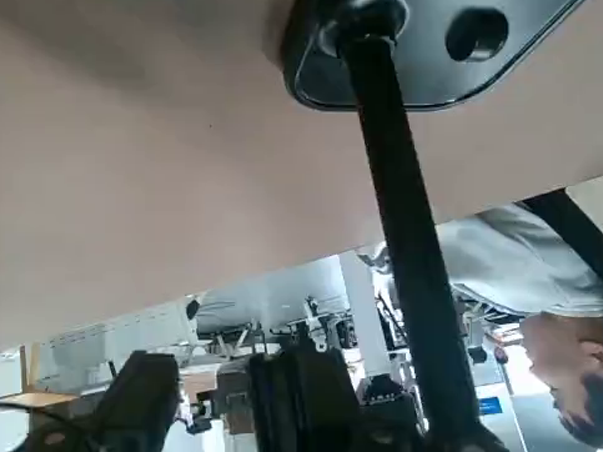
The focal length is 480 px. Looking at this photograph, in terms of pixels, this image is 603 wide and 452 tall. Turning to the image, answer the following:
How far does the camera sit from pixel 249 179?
0.365m

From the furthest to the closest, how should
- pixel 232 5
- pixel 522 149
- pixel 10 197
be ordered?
1. pixel 522 149
2. pixel 10 197
3. pixel 232 5

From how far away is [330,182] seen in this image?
0.406m

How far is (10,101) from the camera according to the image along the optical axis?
22.4 centimetres

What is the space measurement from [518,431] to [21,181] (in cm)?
661.7

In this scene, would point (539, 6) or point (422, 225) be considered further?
point (539, 6)

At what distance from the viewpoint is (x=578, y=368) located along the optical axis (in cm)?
81.4

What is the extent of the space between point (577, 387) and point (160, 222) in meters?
0.746

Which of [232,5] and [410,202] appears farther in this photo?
[232,5]

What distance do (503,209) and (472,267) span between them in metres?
0.104

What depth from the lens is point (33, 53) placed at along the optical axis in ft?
0.650

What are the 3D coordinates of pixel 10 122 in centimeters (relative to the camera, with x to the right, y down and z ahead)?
(-15.2, -5.4, 24.0)

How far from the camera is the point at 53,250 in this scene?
1.384ft

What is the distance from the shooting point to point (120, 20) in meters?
0.193

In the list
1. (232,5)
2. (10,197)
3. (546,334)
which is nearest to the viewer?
(232,5)

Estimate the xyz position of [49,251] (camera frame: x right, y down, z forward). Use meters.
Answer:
(-0.230, 0.023, 0.424)

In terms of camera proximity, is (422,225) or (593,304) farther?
(593,304)

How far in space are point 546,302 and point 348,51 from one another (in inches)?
28.45

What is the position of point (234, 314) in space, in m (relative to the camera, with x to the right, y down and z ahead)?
(-0.435, 0.563, 3.079)

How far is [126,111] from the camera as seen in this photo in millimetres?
253

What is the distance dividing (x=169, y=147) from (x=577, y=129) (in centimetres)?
32.3

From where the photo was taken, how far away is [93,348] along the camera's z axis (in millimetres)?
3150

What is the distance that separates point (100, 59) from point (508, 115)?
0.278m
